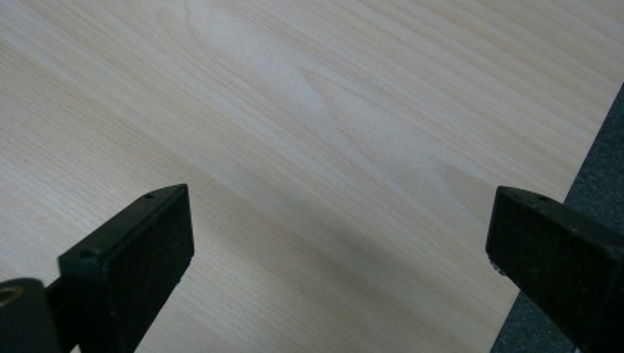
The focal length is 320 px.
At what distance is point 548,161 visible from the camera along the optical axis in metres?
0.155

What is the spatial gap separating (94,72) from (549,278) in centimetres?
19.6

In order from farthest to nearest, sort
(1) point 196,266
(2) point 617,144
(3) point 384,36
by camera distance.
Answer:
1. (2) point 617,144
2. (3) point 384,36
3. (1) point 196,266

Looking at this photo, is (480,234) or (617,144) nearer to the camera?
(480,234)

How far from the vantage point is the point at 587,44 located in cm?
16.5

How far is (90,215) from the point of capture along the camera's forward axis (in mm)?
145

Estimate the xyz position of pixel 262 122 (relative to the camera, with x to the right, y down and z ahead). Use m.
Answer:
(-0.023, -0.026, 0.154)

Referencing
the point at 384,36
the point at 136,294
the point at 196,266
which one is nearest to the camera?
the point at 136,294

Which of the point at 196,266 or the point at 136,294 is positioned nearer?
the point at 136,294

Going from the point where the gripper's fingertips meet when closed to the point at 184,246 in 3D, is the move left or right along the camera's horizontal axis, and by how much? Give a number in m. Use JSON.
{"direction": "left", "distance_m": 0.043}

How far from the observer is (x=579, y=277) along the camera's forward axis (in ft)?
0.214

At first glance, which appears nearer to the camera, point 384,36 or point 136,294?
point 136,294

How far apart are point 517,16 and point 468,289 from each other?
142 millimetres

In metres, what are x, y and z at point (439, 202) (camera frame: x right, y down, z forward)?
(0.061, 0.012, 0.150)

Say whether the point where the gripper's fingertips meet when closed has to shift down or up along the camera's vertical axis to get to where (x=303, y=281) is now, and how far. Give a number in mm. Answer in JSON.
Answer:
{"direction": "down", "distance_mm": 39}

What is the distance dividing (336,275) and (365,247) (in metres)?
0.018

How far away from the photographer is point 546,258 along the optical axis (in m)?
0.073

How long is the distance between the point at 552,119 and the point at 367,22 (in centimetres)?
10.5

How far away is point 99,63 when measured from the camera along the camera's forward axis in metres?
0.156

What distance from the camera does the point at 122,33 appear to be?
0.159 m

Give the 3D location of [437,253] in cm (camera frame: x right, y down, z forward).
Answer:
(5.9, 3.5, 14.7)

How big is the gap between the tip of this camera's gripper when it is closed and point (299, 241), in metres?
0.042

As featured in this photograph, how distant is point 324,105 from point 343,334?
10.6 centimetres

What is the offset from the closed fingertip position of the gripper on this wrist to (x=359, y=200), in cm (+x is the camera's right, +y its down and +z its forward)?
(1.4, 0.3, 3.7)

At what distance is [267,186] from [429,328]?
0.097m

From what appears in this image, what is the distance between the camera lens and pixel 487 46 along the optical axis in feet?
0.538

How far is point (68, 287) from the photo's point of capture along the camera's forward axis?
55 mm
